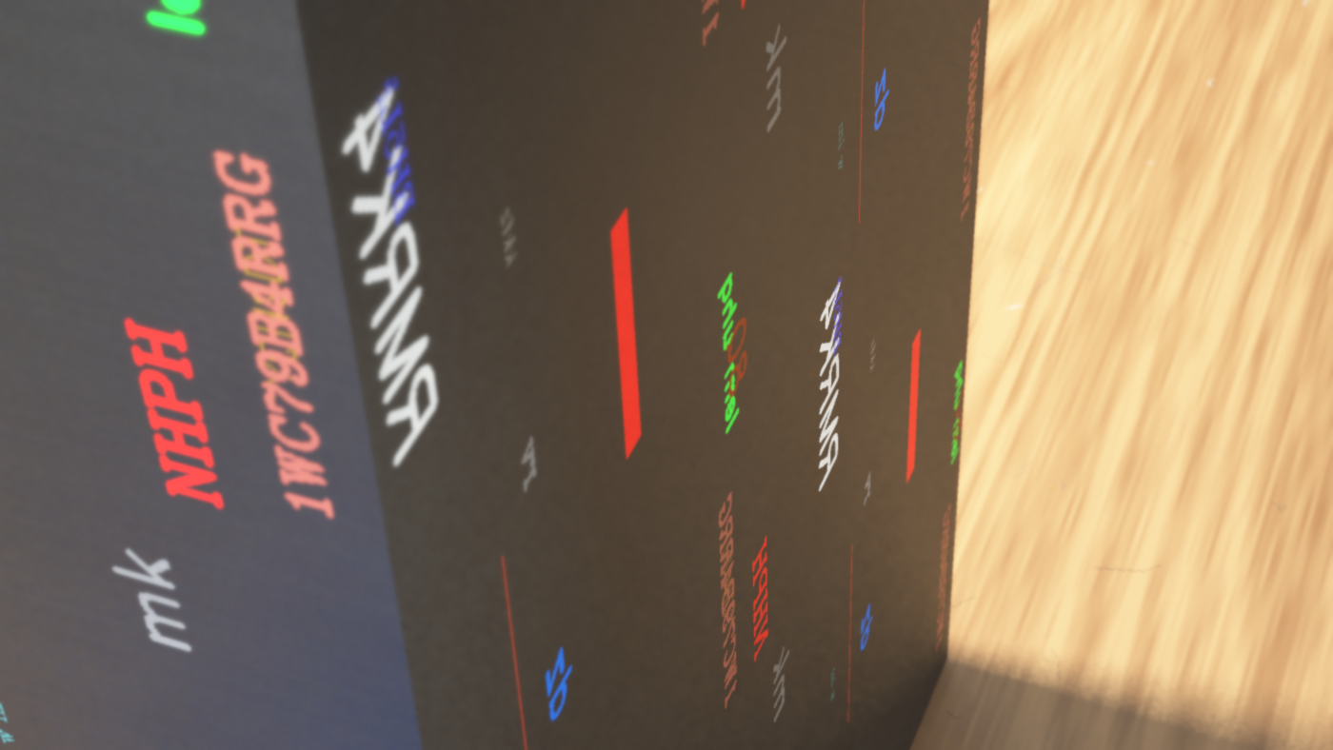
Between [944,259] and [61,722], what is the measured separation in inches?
7.33

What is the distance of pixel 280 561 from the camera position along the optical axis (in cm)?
20.9

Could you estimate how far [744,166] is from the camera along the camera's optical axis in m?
0.27

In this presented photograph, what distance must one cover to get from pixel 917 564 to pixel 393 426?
0.24 metres

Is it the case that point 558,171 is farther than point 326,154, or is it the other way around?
point 558,171

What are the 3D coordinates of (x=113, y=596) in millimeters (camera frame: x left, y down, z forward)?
(51, 20, 223)

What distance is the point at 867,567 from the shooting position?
38.7 cm

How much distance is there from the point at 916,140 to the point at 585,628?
11.9cm

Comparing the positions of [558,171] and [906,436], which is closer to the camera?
[558,171]

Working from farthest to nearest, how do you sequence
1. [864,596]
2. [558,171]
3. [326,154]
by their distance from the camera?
[864,596]
[558,171]
[326,154]

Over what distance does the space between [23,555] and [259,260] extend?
5.5cm

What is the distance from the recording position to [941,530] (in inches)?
17.35

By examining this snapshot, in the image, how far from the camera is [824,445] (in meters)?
0.34

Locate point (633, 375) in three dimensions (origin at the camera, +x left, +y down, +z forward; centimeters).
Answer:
(0.3, 0.0, 25.2)

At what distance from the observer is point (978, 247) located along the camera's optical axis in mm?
572

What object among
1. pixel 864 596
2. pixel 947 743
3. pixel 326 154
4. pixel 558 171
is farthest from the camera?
pixel 947 743

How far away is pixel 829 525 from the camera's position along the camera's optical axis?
35.5 centimetres

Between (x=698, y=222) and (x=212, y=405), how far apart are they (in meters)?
0.08

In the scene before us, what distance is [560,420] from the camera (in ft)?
0.77

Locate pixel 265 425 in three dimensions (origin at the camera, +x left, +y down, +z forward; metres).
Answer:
(0.033, 0.004, 0.197)

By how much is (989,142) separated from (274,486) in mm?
419

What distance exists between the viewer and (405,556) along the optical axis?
20.6 cm

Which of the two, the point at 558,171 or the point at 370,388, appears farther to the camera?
the point at 558,171
